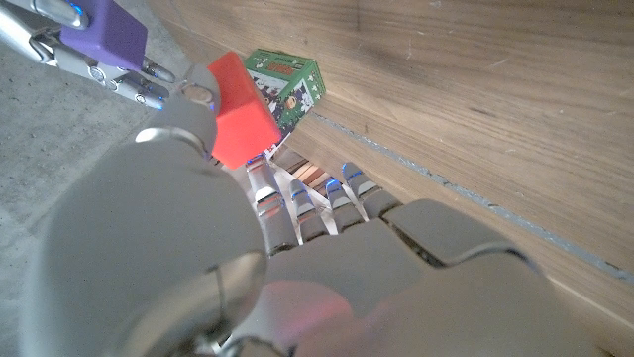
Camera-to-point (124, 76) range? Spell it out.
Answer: Ten inches.
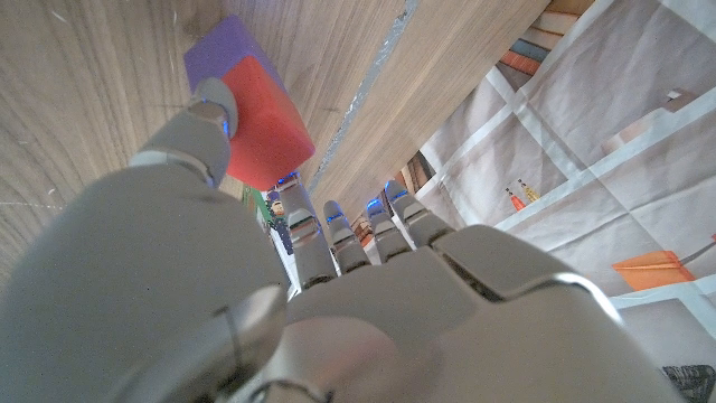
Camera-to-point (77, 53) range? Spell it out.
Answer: Six inches.
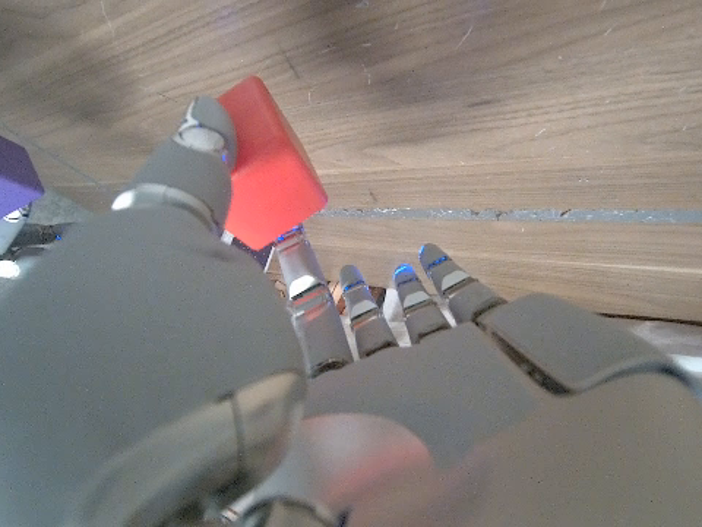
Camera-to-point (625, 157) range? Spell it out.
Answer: Nine inches.
